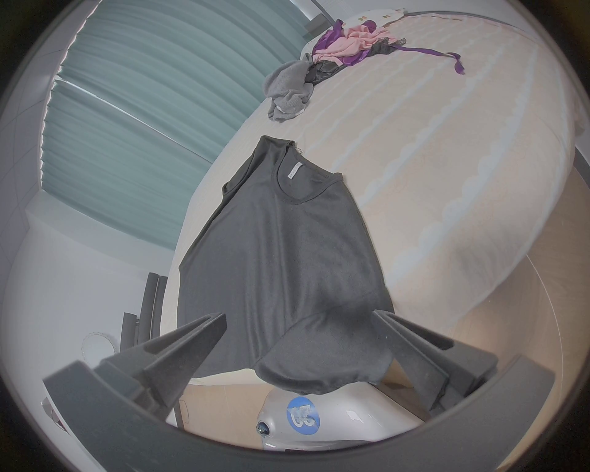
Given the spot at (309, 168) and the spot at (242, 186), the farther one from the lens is the spot at (242, 186).
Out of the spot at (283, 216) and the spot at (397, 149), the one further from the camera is the spot at (283, 216).
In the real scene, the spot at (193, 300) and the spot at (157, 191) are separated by 76.5in, point to point.
